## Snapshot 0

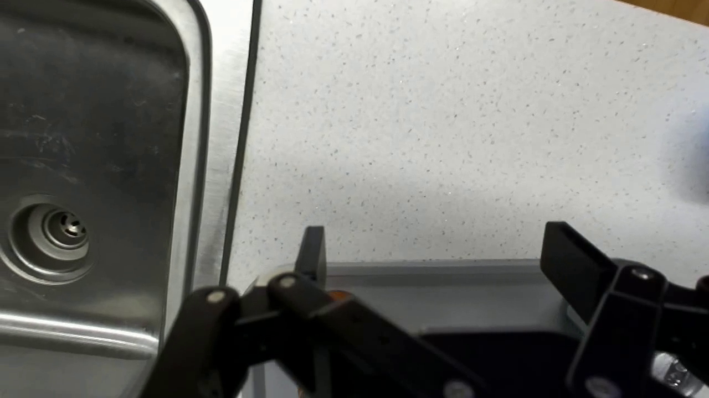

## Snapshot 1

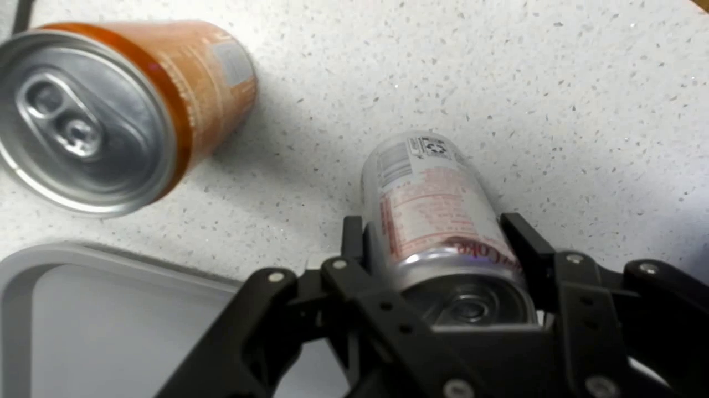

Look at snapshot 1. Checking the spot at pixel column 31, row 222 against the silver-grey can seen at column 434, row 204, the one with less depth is the silver-grey can seen at column 434, row 204.
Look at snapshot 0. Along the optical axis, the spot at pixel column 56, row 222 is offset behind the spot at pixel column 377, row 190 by 0.156 m.
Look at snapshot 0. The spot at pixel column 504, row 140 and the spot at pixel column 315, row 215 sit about 0.177 m from each other.
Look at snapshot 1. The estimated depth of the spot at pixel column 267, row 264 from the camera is 0.254 m.
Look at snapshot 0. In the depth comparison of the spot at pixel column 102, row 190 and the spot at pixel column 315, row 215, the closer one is the spot at pixel column 315, row 215.
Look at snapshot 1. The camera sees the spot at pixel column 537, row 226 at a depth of 0.246 m.
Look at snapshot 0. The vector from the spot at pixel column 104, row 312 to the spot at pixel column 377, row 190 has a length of 0.385 m.
